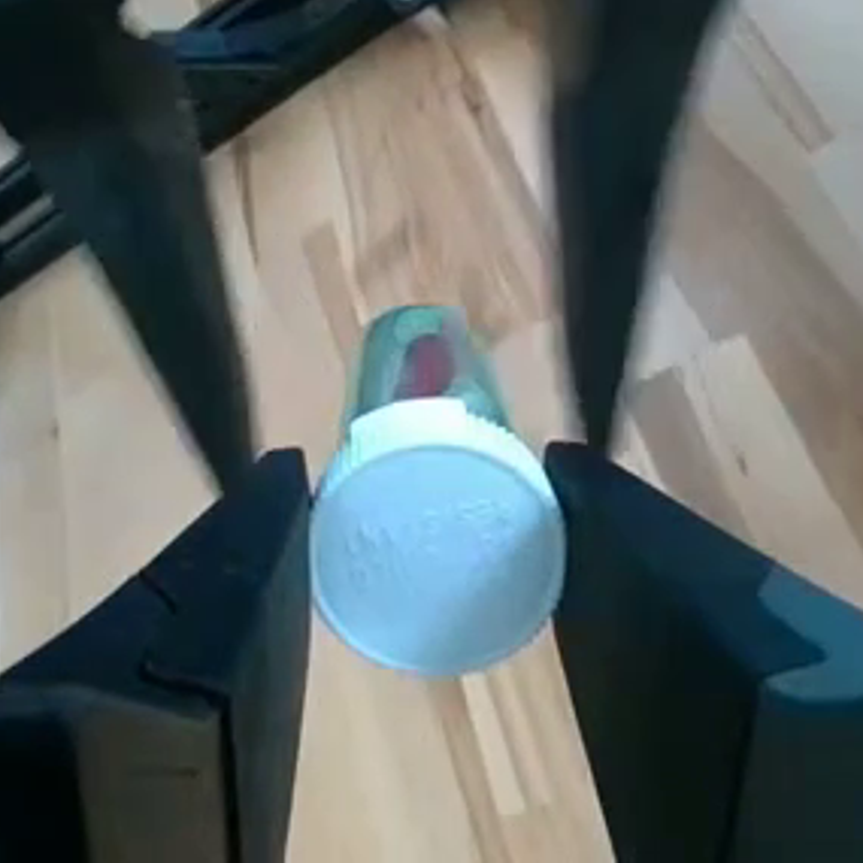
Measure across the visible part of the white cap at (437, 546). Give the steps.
Physical span ≈ 2.8 cm
Edge pixels: (437, 398), (437, 673)
Span in pixels = 673 - 398 = 275 px
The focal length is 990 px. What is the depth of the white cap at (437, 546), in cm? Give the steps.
Depth = focal length × physical span / span in pixels = 990 × 2.8 / 275 = 10.1 cm
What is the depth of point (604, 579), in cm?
8.3
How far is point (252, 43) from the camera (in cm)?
47.2
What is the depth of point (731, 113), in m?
0.351
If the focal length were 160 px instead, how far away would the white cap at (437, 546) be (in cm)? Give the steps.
Depth = focal length × physical span / span in pixels = 160 × 2.8 / 275 = 1.6 cm
